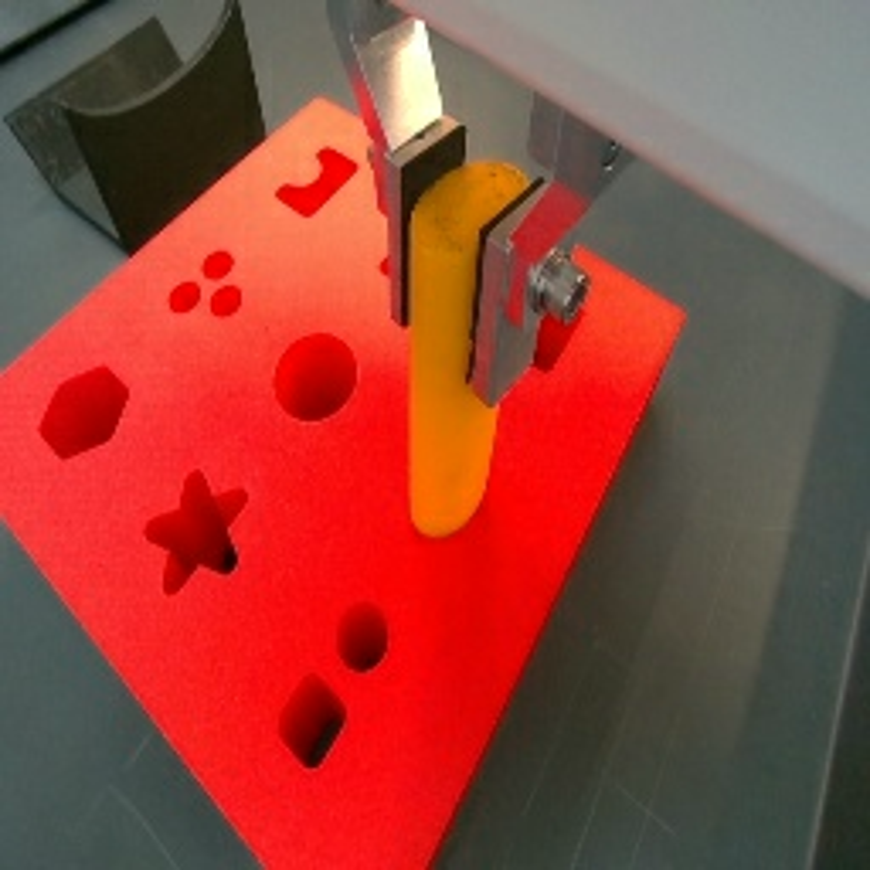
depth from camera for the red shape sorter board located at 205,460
0.207 meters
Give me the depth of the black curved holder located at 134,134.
0.303 meters
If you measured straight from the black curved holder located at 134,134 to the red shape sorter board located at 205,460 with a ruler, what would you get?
0.186 meters
